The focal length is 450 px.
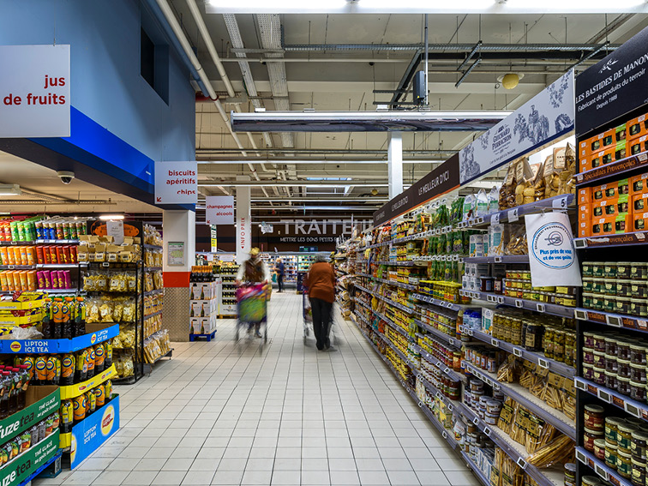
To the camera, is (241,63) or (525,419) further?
(241,63)

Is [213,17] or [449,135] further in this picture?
[449,135]

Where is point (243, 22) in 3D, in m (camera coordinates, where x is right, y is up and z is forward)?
(-1.30, 3.54, 7.25)

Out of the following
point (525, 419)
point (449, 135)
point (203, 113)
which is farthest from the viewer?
point (449, 135)

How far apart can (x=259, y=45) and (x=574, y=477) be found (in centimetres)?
763

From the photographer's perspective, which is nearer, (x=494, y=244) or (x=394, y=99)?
(x=494, y=244)

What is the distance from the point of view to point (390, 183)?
31.5ft

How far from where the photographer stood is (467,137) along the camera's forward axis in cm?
1328

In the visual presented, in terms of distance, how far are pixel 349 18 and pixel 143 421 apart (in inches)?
251

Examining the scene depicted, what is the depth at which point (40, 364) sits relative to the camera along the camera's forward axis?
353 cm

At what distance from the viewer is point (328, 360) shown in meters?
7.77

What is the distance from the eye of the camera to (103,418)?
399 centimetres

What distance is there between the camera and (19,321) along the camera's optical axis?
153 inches

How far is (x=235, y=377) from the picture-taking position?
21.3ft

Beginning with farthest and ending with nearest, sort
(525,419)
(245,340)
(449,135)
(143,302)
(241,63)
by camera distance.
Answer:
(449,135) > (245,340) > (241,63) > (143,302) > (525,419)

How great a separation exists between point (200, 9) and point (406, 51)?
3627 mm

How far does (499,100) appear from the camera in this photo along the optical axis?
1085 cm

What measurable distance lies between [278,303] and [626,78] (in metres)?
17.0

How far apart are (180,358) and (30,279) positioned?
2707 mm

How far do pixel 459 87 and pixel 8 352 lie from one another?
8452 millimetres

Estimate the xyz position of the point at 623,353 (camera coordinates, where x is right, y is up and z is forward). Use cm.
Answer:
(126, -47, 199)

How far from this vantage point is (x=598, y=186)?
7.07 feet

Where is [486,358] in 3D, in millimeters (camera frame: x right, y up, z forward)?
(1198, -858, 3438)
